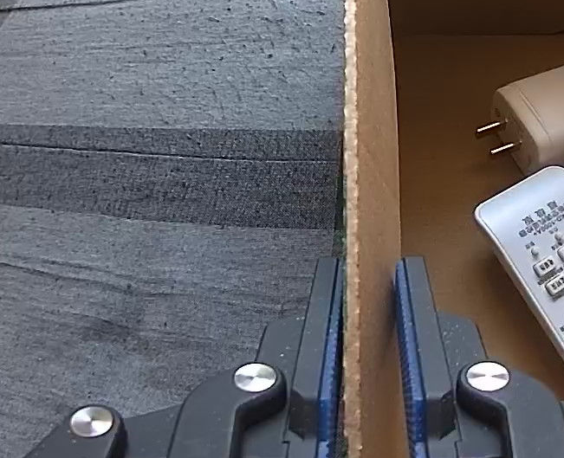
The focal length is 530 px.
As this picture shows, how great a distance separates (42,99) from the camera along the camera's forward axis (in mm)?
300

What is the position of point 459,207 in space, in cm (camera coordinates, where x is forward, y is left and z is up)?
(22.1, -7.6, 0.8)

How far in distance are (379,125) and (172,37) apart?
204 mm

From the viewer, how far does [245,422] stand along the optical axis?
7.9cm

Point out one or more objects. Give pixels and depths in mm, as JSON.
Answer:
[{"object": "charger", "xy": [557, 115], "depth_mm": 202}]

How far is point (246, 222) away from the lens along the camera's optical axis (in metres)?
0.24

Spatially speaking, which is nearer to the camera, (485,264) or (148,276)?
(485,264)

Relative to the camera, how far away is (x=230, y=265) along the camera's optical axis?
0.23 meters

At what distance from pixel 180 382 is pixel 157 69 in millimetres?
177

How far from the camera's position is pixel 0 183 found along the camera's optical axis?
27.5 cm

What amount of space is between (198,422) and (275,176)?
0.590 feet

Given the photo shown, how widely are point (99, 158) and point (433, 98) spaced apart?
0.18 m

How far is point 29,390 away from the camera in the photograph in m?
0.22

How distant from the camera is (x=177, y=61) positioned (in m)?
0.29

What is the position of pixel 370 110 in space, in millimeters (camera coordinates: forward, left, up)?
(134, -23, 31)

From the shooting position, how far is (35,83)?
307mm

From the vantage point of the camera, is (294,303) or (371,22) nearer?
(371,22)

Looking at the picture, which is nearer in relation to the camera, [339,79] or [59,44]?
[339,79]
